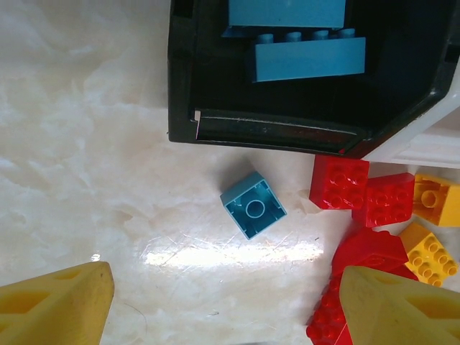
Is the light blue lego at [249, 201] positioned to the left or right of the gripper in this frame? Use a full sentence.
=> To line up with the light blue lego at [249, 201], the gripper must shift right.
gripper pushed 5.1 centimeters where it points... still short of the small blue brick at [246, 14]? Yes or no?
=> yes
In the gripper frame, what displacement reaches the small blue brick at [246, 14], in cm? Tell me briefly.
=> Shift 1 centimeter right, 8 centimeters up and 9 centimeters forward.
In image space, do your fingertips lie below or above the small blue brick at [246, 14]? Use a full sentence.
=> In the image, the fingertips are below the small blue brick at [246, 14].
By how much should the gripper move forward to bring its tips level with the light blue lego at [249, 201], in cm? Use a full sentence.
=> In the gripper's forward direction, the gap from the tips to the light blue lego at [249, 201] measures 9 centimeters.
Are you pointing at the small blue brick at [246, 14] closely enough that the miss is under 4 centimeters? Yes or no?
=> no
